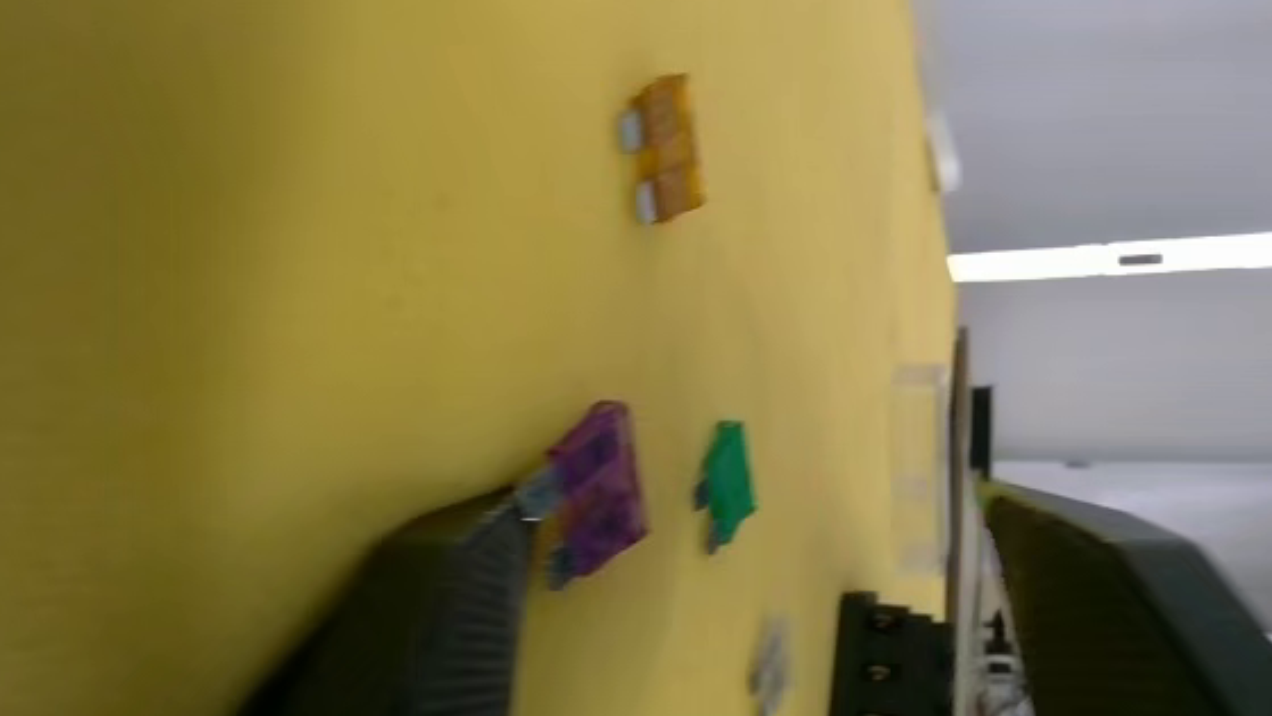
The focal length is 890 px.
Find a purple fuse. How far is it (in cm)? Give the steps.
Pixel: (593, 462)
Edge pixels: (597, 405), (597, 569)
Span in pixels = 569 - 405 = 164 px
Physical span: about 2.0 cm
Distance from the camera = focal length * physical span / span in pixels = 890 * 2.0 / 164 = 10.9 cm
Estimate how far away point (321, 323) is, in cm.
6.7
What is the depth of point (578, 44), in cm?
10.7
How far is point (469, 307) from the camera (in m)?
0.09
